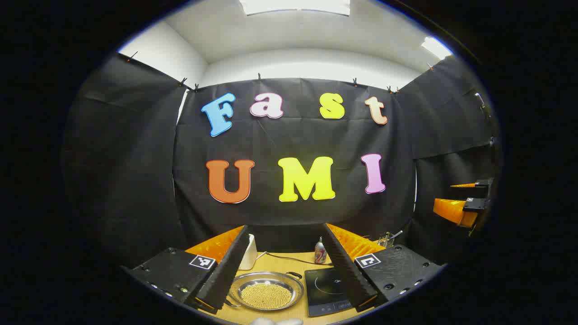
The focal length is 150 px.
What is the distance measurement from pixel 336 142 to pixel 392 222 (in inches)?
28.08

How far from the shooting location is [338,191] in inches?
31.12

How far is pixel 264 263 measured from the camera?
553 mm

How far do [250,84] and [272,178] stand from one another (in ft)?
2.558

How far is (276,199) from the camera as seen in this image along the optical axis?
768 mm

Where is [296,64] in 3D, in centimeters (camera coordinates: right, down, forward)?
(8.8, -115.1, 113.3)

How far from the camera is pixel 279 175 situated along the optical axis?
788 millimetres

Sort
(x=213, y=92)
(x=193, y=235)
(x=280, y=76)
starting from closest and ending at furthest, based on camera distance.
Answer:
(x=193, y=235) < (x=213, y=92) < (x=280, y=76)

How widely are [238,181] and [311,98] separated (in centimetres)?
76.8

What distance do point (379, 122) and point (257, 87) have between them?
92.3 centimetres

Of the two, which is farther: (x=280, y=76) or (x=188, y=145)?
(x=280, y=76)

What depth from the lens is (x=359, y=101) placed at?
2.895ft

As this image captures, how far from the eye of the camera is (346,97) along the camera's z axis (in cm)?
89.7

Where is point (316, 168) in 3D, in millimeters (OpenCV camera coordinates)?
(164, 22, 806)

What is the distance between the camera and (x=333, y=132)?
84.4 cm

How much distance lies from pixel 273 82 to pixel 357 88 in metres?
0.663

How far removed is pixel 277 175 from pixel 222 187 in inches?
12.78

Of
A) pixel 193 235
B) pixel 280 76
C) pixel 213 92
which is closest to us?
pixel 193 235

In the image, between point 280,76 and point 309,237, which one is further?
point 280,76

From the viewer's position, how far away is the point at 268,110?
84.6 centimetres

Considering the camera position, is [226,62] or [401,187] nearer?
[401,187]

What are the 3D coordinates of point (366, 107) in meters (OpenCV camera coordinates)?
(0.580, -0.479, 0.876)

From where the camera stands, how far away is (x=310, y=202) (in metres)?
0.774
